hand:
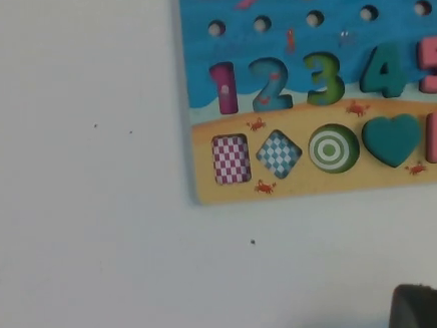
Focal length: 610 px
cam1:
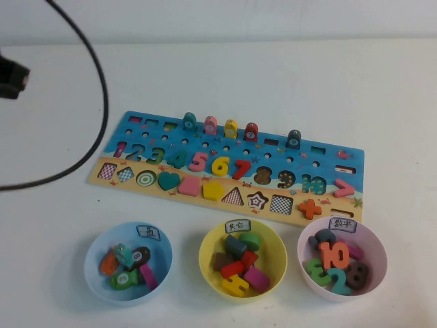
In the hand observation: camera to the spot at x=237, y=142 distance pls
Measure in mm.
~415 millimetres
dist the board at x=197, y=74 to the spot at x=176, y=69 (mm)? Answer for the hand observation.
~15 millimetres
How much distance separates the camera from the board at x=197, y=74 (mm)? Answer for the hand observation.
~425 millimetres
